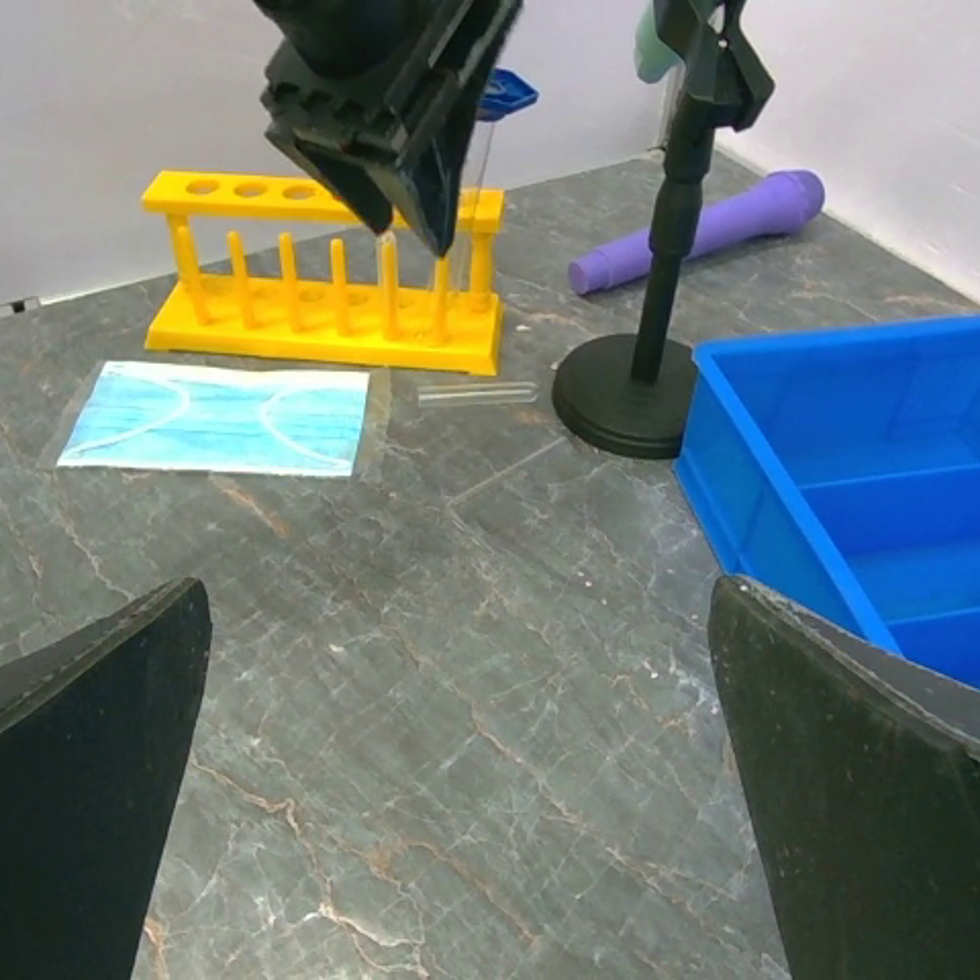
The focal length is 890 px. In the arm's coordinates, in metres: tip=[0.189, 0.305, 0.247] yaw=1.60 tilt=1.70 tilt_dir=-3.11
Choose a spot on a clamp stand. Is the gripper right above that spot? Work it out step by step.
Clamp stand: pixel (625, 376)
Where the gripper would land: below the picture
Offset right in the picture ≈ 0.107 m
Offset up in the picture ≈ 0.356 m
Picture right, in the arm's axes = (cos(yaw), sin(yaw)) = (cos(1.60), sin(1.60)) = (-0.029, 1.000)
Picture up, in the arm's axes = (-sin(yaw), cos(yaw)) = (-1.000, -0.029)
Move = offset right × picture right + offset up × picture up = 0.107 × (-0.029, 1.000) + 0.356 × (-1.000, -0.029) = (-0.359, 0.097) m
Goal = tip + move = (0.189, 0.305) + (-0.359, 0.097) = (-0.170, 0.402) m
Length of the move = √((-0.359)² + 0.097²) = 0.372 m
Lined up (within 0.02 m)? 0.372 ≥ 0.02, so no
